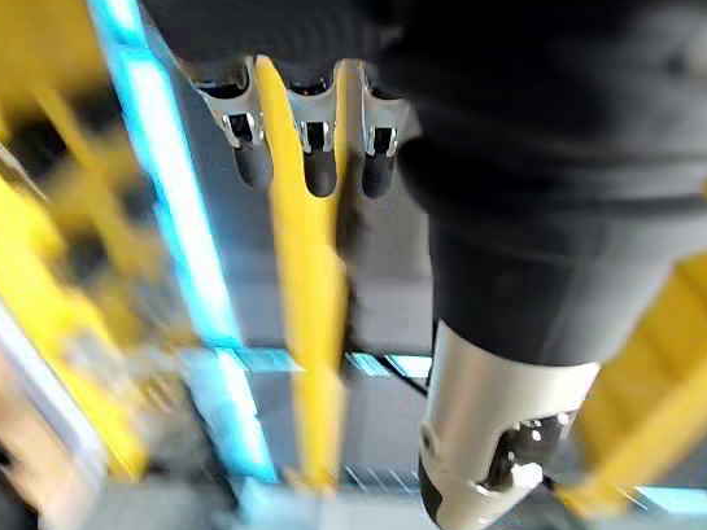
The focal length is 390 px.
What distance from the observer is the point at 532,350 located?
0.070 metres

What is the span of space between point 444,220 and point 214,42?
5.8 centimetres

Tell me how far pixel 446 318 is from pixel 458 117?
3.9 cm

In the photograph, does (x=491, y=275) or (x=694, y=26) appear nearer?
(x=694, y=26)

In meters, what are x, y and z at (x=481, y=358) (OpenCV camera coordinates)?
(0.026, 0.019, 0.076)

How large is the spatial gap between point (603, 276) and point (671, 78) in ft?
0.090

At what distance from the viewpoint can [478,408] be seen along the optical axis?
8.6 centimetres

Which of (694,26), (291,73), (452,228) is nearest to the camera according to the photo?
(694,26)

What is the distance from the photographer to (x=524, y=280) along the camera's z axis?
63 mm

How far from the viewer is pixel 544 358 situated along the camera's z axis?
0.071 m

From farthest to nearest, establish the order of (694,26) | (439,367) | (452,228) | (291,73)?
1. (291,73)
2. (439,367)
3. (452,228)
4. (694,26)

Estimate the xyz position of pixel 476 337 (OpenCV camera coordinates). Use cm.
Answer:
(2.4, 1.4, 7.4)

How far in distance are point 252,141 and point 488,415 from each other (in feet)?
0.453

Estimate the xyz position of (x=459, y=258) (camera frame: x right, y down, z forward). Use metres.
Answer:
(0.019, -0.001, 0.068)

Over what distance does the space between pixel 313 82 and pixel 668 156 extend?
110 millimetres

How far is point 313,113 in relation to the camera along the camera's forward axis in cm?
14.8

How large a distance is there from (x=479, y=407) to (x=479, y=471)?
0.090ft

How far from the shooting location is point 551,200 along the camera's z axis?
0.055 m

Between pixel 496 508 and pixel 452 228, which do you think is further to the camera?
pixel 496 508

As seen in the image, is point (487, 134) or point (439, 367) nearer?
point (487, 134)

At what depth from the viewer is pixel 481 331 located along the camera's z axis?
2.86 inches

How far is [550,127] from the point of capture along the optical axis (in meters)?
0.049

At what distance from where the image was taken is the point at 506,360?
7.4 cm
